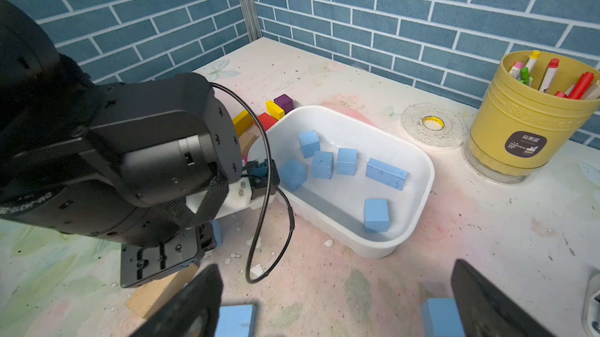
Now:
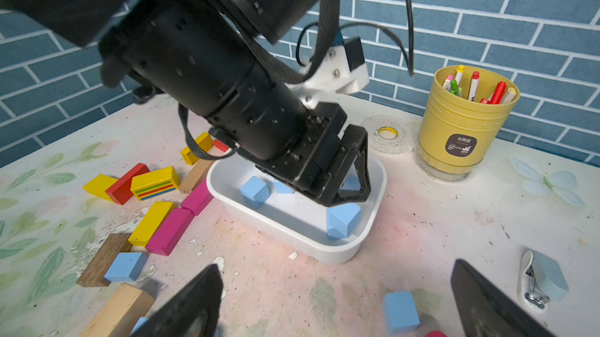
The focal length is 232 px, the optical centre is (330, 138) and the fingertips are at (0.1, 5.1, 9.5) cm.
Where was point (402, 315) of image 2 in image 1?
[445, 325]
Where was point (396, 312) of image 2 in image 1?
[438, 320]
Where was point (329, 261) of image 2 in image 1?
[365, 254]
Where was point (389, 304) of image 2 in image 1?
[431, 310]
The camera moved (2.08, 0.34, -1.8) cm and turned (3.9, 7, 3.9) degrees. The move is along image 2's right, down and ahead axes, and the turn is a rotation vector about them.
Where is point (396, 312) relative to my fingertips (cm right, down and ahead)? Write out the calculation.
Same point in image 1: (438, 320)
Lens distortion: small
Without the rotation = (438, 320) rotated by (-3.9, -7, -3.9) degrees = (423, 329)
Disparity in x = 423 - 396 = 27 px
Pixels from centre = 423 - 330 = 93 px
Depth = (focal length × move right - pixels from centre × move ahead) / disparity = (232 × 2.08 - 93 × (-1.8)) / 27 = (482.56 - (-167.4)) / 27 = 649.96 / 27 = 24.1 cm
Right of the camera ≈ 6.8 cm
Down from the camera ≈ 16.8 cm
From the fingertips = (right, down, depth) - fingertips = (6.8, 16.8, 24.1) - (0.1, 5.1, 9.5) = (6.7, 11.7, 14.6) cm
Between the fingers? no
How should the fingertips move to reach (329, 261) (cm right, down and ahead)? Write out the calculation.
Same point in image 1: (365, 254)
Lens distortion: small
Without the rotation = (365, 254) rotated by (-3.9, -7, -3.9) degrees = (346, 271)
Disparity in x = 346 - 329 = 17 px
Pixels from centre = 346 - 330 = 16 px
Depth = (focal length × move right - pixels from centre × move ahead) / disparity = (232 × 2.08 - 16 × (-1.8)) / 17 = (482.56 - (-28.8)) / 17 = 511.36 / 17 = 30.1 cm
Right of the camera ≈ -0.3 cm
Down from the camera ≈ 14.9 cm
From the fingertips = (right, down, depth) - fingertips = (-0.3, 14.9, 30.1) - (0.1, 5.1, 9.5) = (-0.4, 9.8, 20.6) cm
Between the fingers? no
